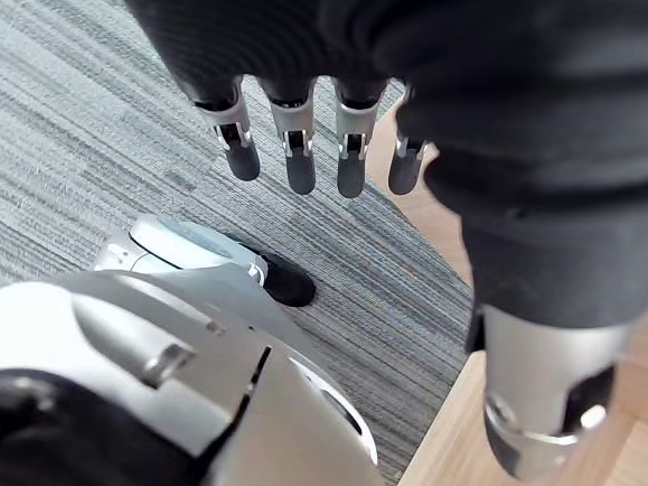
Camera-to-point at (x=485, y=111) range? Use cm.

The point at (x=485, y=111) sits about 4 centimeters away.

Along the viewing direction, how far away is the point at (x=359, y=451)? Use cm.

About 12 centimeters.

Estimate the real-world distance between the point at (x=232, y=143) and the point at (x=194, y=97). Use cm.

Approximately 5 centimeters.

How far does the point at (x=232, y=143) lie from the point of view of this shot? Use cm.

Somewhere near 15 centimeters.

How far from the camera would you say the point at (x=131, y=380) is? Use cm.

Roughly 7 centimeters from the viewpoint.

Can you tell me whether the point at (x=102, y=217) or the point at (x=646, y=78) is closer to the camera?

It looks like the point at (x=646, y=78) is nearer.

